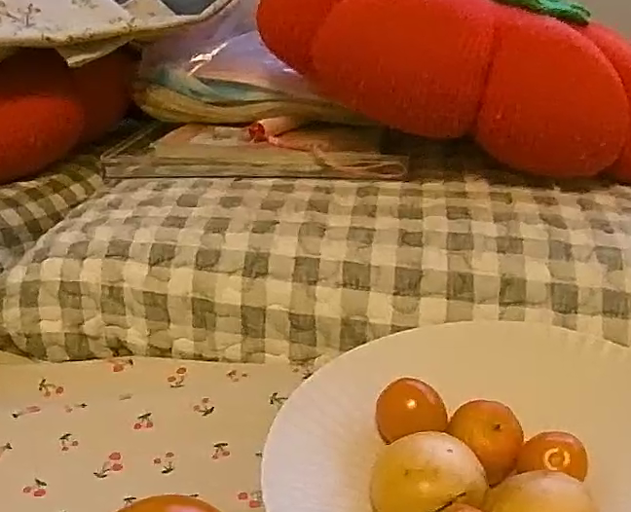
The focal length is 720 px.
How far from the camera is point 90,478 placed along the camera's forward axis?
0.346 metres

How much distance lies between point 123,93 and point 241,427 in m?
0.426

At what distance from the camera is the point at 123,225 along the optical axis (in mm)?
474

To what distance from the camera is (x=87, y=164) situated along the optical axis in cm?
67.6

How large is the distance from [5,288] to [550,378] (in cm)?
34.3

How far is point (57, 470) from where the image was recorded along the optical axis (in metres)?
0.350

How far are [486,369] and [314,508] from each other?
0.418 feet

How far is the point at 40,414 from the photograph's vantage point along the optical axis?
15.37 inches

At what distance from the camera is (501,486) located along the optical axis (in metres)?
0.268

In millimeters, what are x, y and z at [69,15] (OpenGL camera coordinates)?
(-208, 222, -599)

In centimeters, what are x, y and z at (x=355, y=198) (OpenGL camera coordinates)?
(2.8, 3.9, -49.1)

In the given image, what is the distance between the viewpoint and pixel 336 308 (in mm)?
415

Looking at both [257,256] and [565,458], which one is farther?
[257,256]

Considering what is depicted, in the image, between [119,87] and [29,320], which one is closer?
[29,320]

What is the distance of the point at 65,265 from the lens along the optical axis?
0.447m

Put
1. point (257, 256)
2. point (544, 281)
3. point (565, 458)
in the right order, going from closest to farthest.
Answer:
point (565, 458) → point (544, 281) → point (257, 256)

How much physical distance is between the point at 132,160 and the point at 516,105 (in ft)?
0.955

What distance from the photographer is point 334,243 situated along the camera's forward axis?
1.433 ft

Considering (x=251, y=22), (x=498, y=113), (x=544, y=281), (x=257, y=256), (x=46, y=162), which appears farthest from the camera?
(x=251, y=22)

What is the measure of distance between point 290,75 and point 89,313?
30.6cm

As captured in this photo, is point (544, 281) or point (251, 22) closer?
point (544, 281)

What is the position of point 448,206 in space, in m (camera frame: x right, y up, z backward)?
(0.087, 0.033, -0.466)

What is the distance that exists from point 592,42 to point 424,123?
0.151m
